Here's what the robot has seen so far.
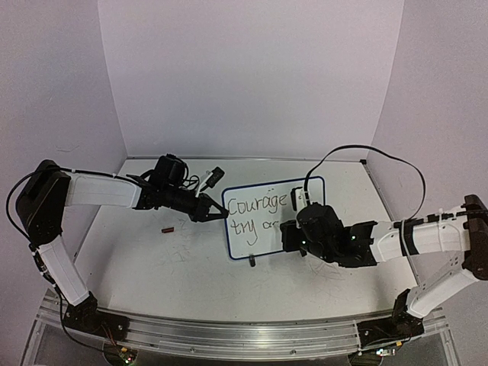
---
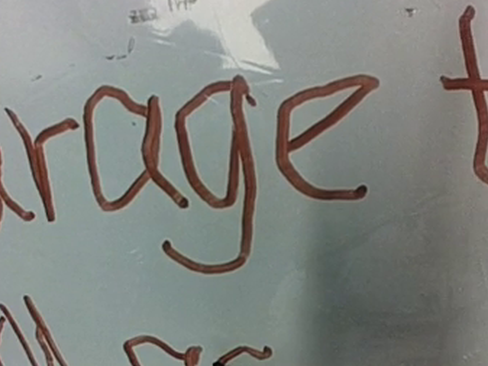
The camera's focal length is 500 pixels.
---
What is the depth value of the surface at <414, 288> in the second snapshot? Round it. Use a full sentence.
The range from the camera to the surface at <414, 288> in the second snapshot is 12 cm.

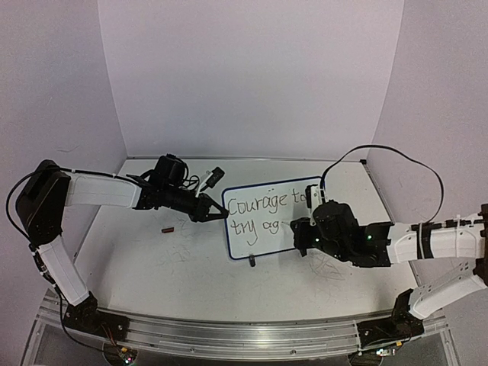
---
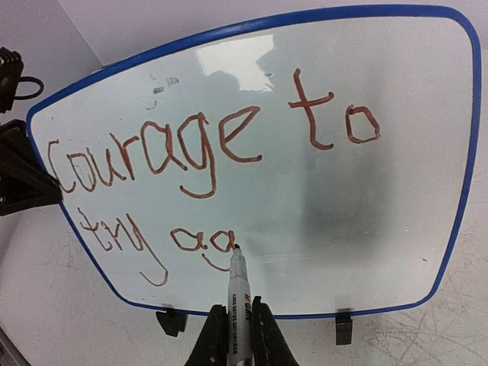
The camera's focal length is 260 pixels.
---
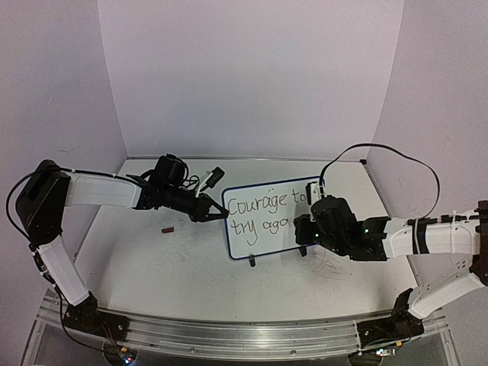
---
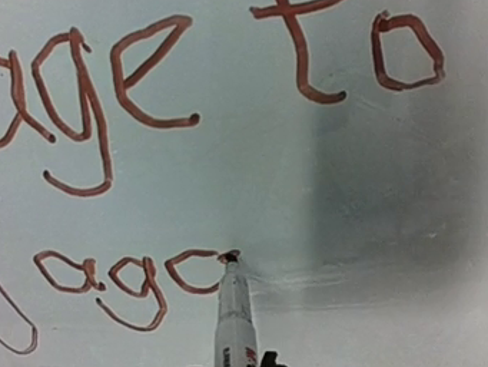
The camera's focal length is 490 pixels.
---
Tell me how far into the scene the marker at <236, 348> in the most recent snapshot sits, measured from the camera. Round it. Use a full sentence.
The estimated depth of the marker at <236, 348> in the most recent snapshot from the camera is 11 cm.

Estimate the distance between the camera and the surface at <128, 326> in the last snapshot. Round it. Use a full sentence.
The surface at <128, 326> in the last snapshot has a depth from the camera of 17 cm.

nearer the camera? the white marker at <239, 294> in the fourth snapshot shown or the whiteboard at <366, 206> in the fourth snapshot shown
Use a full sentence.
Weighing the white marker at <239, 294> in the fourth snapshot shown against the whiteboard at <366, 206> in the fourth snapshot shown for camera distance, the nearer is the white marker.

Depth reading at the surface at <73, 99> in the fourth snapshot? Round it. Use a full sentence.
In camera coordinates, the surface at <73, 99> in the fourth snapshot has a depth of 14 cm.

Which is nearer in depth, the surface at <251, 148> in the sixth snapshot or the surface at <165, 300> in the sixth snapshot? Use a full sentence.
Of the two, the surface at <251, 148> in the sixth snapshot and the surface at <165, 300> in the sixth snapshot, the one nearest the camera is the surface at <251, 148> in the sixth snapshot.

